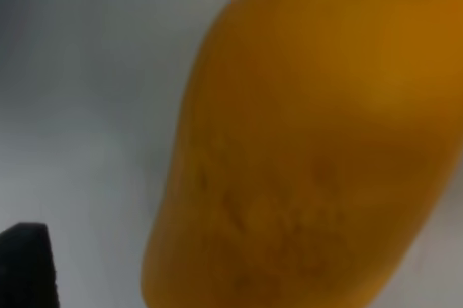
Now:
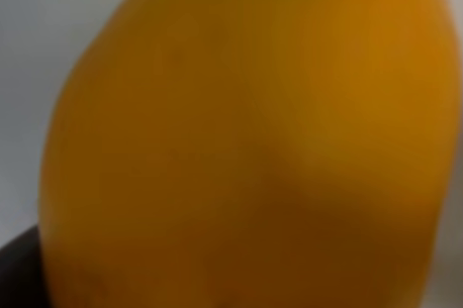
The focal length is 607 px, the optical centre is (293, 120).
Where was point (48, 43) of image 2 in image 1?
out of view
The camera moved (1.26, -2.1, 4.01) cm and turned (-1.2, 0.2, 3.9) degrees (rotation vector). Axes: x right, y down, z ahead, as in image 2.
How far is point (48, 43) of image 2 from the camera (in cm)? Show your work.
Same point in image 1: out of view, so can't triangulate
Depth ≈ 11.3 cm
